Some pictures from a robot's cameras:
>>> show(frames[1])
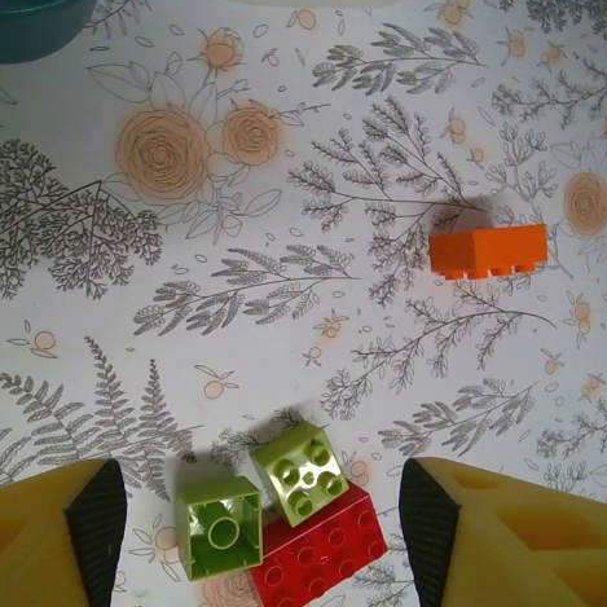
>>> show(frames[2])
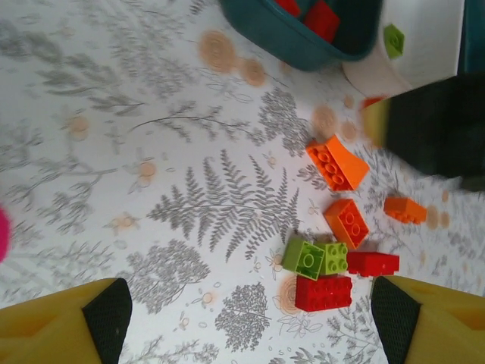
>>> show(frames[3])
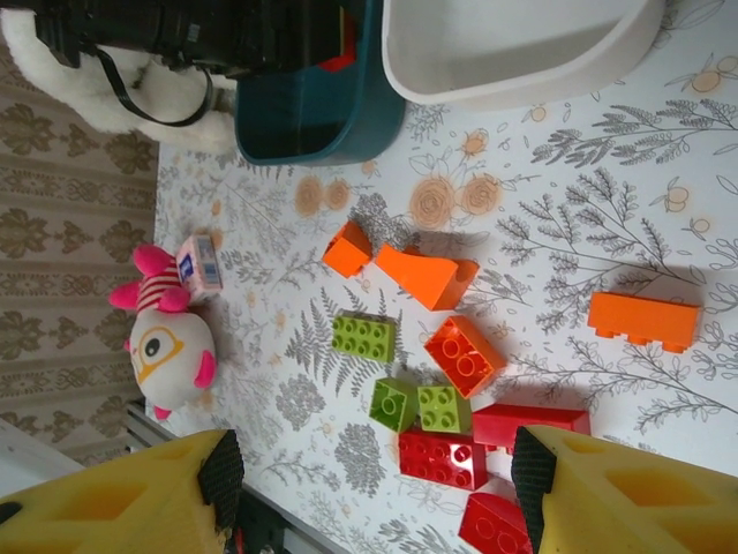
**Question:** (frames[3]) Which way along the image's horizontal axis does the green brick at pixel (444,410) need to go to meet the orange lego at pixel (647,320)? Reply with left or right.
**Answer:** right

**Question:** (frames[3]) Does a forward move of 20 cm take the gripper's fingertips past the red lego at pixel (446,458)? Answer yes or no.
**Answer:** Yes

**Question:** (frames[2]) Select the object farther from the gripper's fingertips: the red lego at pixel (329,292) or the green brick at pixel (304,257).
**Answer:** red lego

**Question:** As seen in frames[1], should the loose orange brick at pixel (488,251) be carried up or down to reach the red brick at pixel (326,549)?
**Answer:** down

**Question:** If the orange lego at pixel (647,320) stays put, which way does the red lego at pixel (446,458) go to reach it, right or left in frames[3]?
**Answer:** right

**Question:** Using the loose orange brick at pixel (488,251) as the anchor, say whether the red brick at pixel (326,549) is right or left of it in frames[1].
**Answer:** left

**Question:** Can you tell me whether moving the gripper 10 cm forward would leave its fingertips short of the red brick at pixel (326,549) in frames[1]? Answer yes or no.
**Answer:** No

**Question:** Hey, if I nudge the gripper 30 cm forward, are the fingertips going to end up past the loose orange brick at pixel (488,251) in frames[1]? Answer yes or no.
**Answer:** Yes

